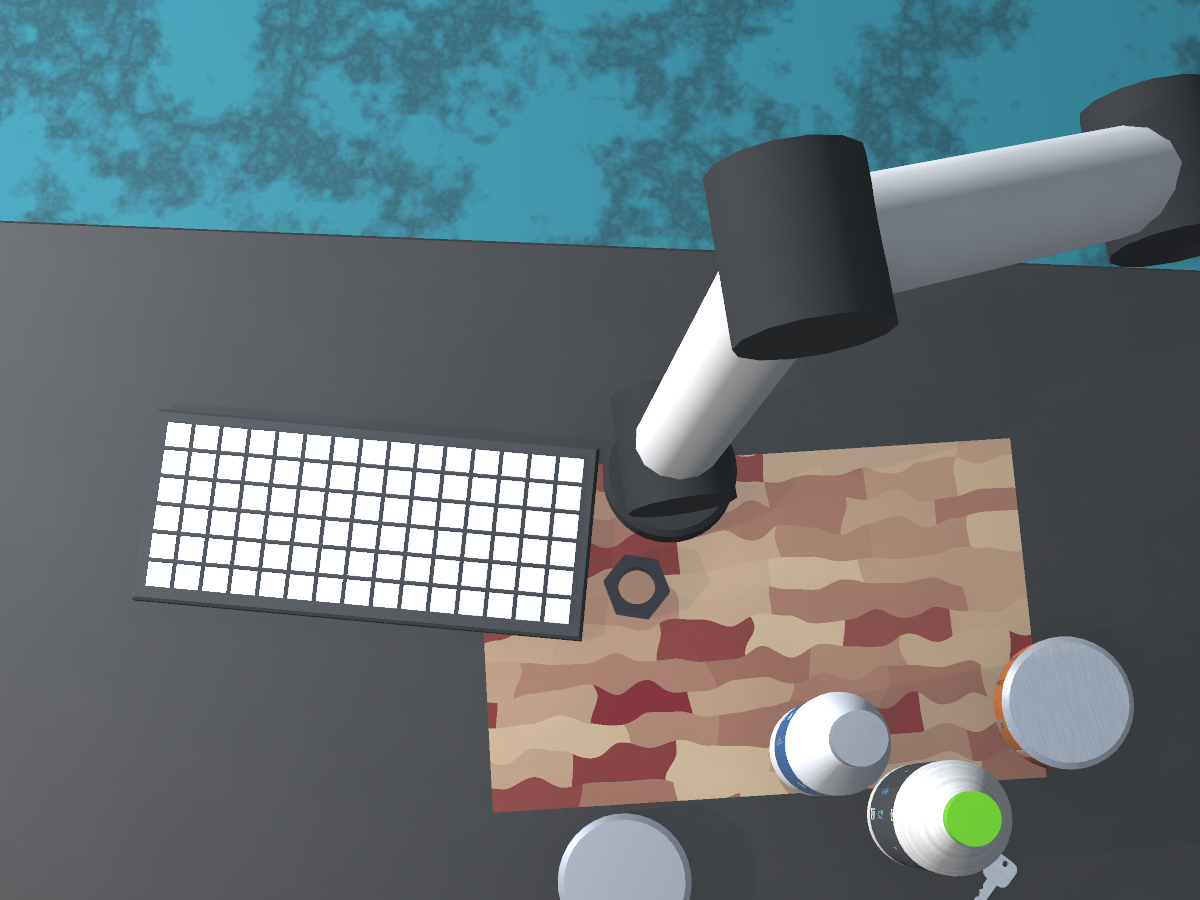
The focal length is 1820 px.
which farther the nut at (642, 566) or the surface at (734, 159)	the nut at (642, 566)
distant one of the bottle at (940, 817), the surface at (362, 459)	the surface at (362, 459)
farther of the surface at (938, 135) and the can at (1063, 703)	the surface at (938, 135)
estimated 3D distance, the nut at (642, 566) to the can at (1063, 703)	0.28 metres
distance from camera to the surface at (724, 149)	2.16 metres
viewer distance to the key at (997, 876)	1.18 metres
